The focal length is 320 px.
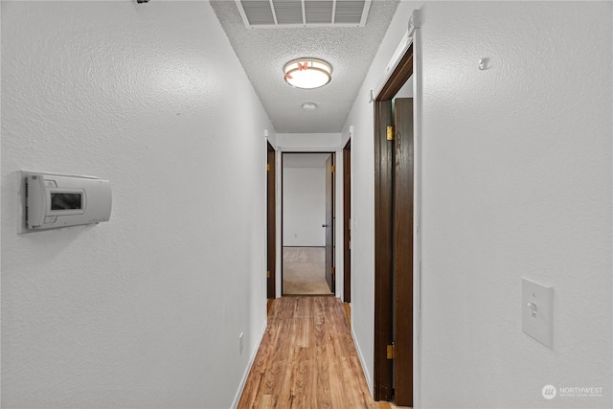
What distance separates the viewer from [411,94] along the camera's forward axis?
2.27 meters

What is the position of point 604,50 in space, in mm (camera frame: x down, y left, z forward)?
(-236, -456, 482)

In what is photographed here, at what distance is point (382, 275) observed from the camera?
2117 millimetres

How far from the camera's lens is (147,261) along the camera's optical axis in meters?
0.96

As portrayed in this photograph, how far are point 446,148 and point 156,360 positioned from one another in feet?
3.82

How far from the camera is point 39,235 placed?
1.93ft

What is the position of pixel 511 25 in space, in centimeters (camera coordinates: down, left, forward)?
(-39, -45, 70)

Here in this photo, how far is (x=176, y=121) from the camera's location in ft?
3.83

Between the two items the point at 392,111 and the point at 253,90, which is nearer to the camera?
the point at 392,111

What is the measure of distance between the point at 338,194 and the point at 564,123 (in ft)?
12.6

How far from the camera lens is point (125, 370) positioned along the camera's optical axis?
0.85 metres

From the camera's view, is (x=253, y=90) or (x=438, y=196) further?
(x=253, y=90)

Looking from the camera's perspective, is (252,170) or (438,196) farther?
(252,170)

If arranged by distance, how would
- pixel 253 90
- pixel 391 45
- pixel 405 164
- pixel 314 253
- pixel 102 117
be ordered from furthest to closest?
pixel 314 253 > pixel 253 90 > pixel 405 164 > pixel 391 45 > pixel 102 117

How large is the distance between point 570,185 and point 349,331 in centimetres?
303

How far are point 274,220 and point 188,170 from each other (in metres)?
2.87

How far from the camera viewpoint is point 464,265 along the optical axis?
91cm

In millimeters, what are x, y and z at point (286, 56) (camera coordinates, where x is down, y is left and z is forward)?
(-972, 128, 2066)

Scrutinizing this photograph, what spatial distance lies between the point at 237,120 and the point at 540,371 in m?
1.97

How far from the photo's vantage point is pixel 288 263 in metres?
6.75

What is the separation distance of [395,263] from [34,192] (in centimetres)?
190

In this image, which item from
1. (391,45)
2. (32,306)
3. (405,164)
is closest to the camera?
(32,306)

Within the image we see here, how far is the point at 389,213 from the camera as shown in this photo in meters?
2.10
